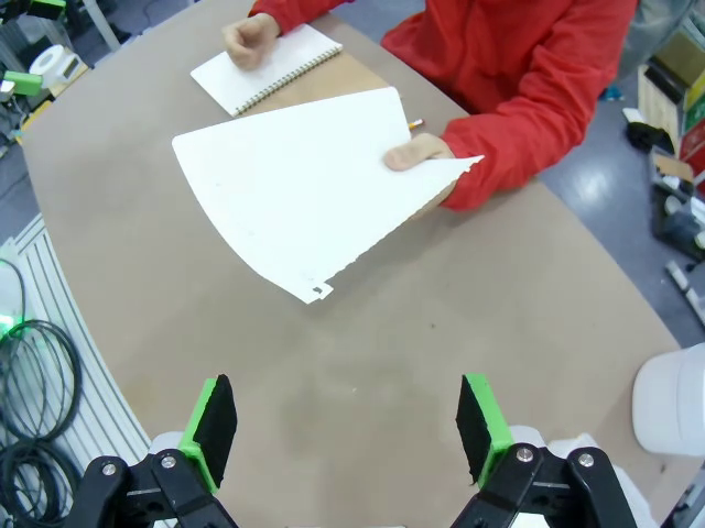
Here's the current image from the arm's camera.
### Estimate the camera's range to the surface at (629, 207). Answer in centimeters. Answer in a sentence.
From the lens, the surface at (629, 207) is about 147.8 centimeters away.

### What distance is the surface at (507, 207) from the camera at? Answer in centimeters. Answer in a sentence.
The surface at (507, 207) sits 48.8 centimeters from the camera.

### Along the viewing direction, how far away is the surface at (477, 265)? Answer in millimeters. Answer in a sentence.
From the viewpoint of this photo, the surface at (477, 265) is 464 millimeters away.

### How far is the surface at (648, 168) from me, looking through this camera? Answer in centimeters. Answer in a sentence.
Along the camera's viewing axis, the surface at (648, 168) is 154.0 centimeters out.

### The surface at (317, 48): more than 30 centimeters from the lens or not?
Yes.

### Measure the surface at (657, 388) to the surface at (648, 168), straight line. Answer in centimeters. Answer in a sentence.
The estimated distance from the surface at (648, 168) to the surface at (657, 388) is 173.2 centimeters.

